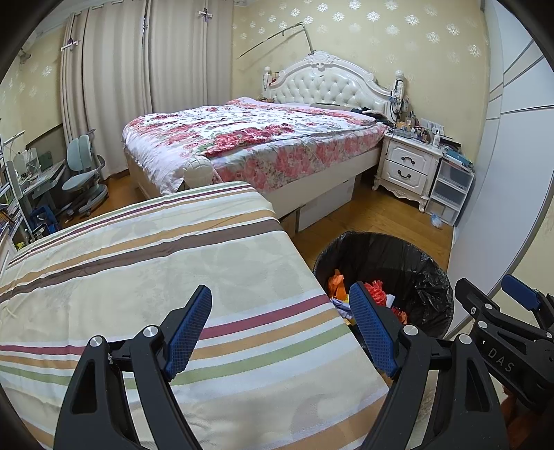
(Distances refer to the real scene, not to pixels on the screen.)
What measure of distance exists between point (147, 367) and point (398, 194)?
2.00m

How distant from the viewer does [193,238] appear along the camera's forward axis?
0.29 m

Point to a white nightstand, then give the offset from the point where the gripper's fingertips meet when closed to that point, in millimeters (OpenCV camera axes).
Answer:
[405, 166], offset (1058, -593, 1367)

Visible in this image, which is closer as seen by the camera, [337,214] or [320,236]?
[320,236]

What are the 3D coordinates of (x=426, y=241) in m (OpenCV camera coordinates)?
(1.050, 0.060, 1.263)

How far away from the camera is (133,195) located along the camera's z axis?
1755mm

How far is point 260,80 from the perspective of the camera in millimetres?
2560

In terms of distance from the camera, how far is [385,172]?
5.438ft

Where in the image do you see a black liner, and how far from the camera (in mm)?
(426,277), 350 mm

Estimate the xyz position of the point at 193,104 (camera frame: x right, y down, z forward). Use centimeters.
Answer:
(-122.1, -181.1, 240.7)

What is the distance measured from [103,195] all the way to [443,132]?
3.50 m

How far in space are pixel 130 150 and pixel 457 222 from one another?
2550 millimetres

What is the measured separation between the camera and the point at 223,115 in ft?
4.58

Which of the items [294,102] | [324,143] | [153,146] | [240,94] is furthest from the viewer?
[240,94]

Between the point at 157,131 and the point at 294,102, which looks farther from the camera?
the point at 294,102

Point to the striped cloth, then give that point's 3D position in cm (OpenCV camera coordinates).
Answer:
(139,277), at (-18.4, 5.8, 22.9)

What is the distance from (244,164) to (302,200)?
462 mm

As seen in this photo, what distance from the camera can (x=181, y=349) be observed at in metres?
0.07

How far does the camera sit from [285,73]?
219.3cm

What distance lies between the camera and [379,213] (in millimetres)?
1527

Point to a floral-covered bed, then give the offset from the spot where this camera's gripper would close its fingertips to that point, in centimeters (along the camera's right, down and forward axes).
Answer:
[249, 138], offset (-11.3, -38.9, 61.0)
